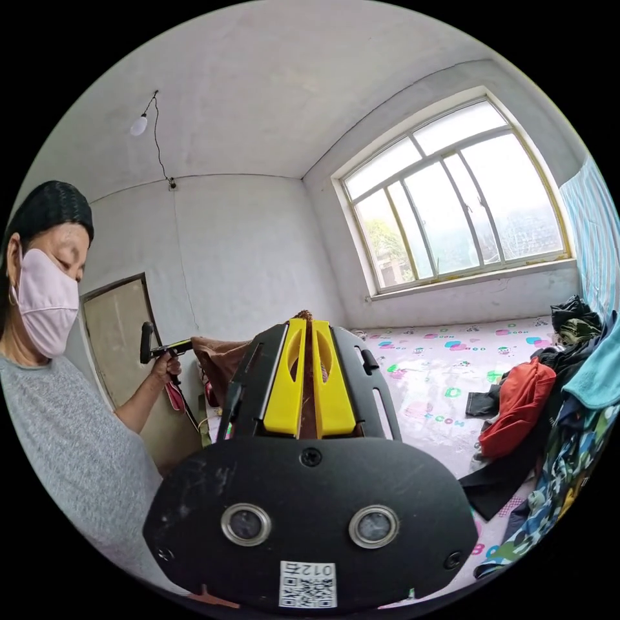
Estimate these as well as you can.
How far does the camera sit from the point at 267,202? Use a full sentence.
In camera coordinates, the point at 267,202 has a depth of 216.1 cm.
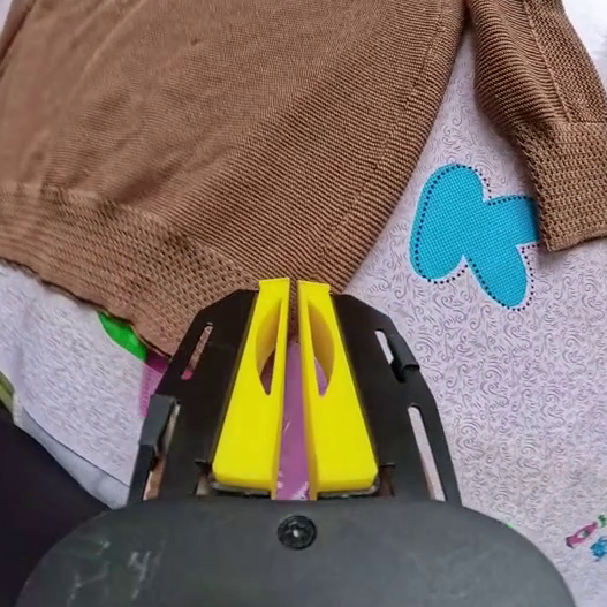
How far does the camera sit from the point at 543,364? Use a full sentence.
In camera coordinates, the point at 543,364 has a depth of 17.4 cm.
